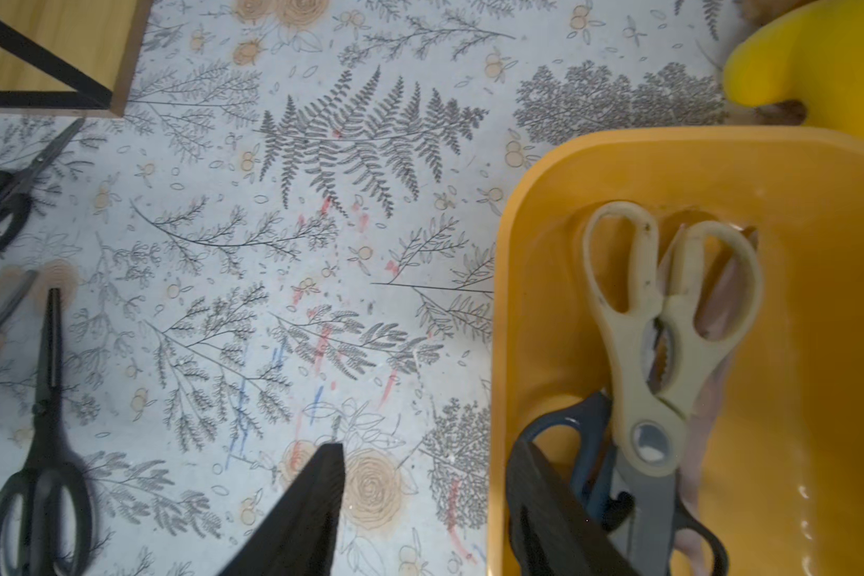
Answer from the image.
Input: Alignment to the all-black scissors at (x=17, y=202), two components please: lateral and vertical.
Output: Left 30.6 centimetres / up 0.7 centimetres.
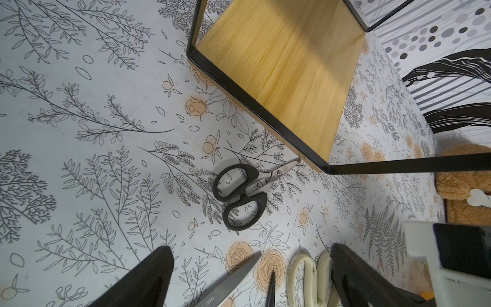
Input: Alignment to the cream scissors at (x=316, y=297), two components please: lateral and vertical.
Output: Right 7.8 centimetres / down 14.1 centimetres.
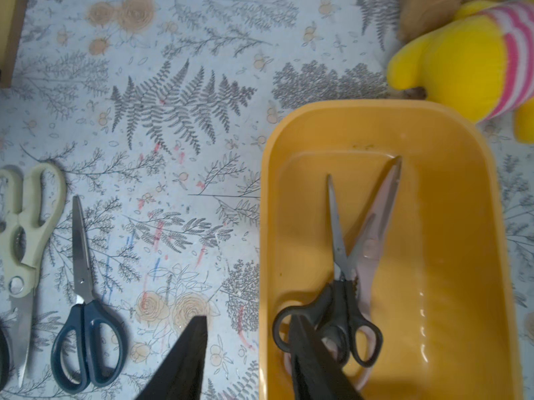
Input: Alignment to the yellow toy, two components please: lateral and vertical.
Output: Right 16.7 centimetres / up 9.6 centimetres.
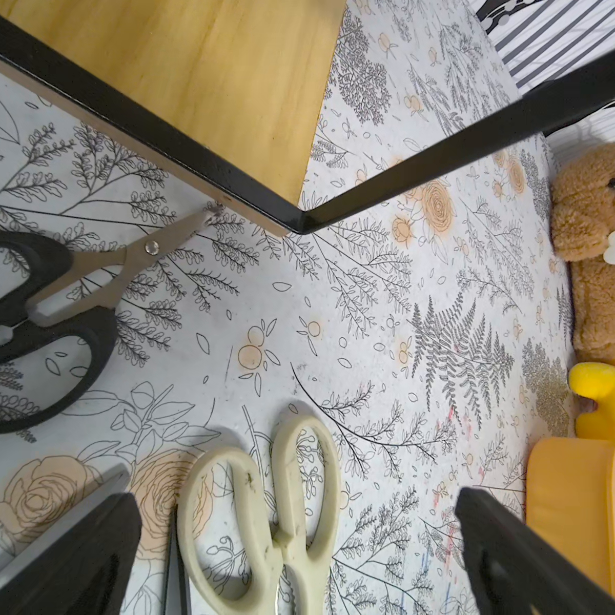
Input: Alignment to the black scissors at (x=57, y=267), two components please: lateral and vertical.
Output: Left 8.1 centimetres / up 4.6 centimetres.
